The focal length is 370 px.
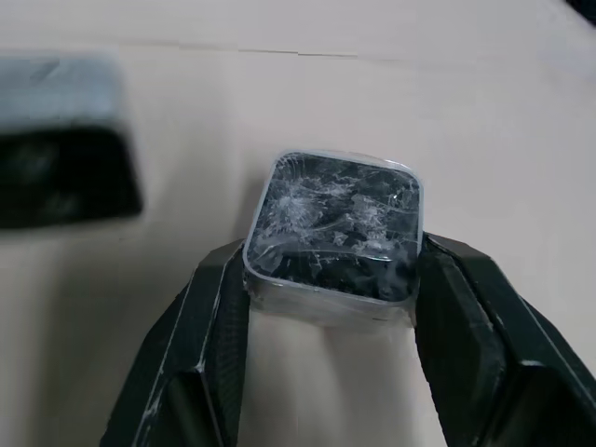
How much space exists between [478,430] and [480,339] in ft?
0.054

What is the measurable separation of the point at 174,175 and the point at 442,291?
94 mm

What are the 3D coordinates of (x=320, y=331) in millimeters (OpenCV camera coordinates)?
(7, 31, 102)

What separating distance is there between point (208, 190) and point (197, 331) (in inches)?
2.81

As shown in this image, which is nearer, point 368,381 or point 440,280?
point 440,280

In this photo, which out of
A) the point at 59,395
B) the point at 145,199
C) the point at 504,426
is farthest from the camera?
the point at 145,199

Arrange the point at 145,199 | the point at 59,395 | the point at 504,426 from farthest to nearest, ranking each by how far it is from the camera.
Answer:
the point at 145,199 → the point at 59,395 → the point at 504,426

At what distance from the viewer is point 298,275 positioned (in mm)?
86

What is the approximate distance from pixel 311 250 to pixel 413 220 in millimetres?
28

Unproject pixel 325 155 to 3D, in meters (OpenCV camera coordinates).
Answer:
(0.009, -0.019, 0.109)

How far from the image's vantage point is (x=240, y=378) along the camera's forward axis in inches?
3.10

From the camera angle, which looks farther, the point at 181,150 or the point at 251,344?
the point at 181,150

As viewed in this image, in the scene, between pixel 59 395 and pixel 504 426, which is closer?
pixel 504 426

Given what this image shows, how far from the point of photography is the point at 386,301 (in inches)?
3.31

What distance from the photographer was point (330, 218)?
0.095m

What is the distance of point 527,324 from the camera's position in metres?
0.060

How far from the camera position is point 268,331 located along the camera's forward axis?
0.325 feet

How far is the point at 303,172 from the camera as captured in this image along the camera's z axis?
10.4cm

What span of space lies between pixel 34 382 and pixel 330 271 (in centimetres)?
7.2

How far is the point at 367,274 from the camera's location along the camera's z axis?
0.086 metres

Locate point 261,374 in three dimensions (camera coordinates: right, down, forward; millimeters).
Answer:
(-8, 39, 93)

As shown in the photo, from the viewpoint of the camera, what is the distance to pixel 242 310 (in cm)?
8.4

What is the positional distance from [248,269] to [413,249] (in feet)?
0.130
